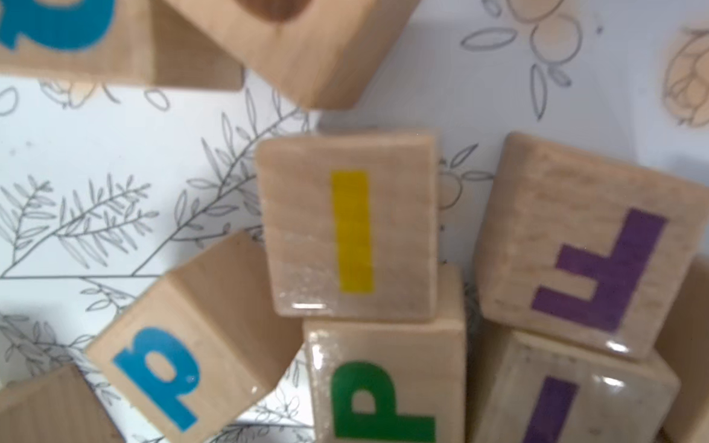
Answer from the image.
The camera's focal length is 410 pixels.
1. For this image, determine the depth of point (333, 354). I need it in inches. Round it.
approx. 3 inches
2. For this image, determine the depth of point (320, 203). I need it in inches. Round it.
approx. 3 inches
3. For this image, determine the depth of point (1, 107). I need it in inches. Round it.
approx. 4 inches
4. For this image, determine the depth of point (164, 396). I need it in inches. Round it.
approx. 3 inches
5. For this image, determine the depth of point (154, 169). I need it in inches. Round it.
approx. 4 inches
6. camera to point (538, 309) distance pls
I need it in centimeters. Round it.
approx. 7 centimeters
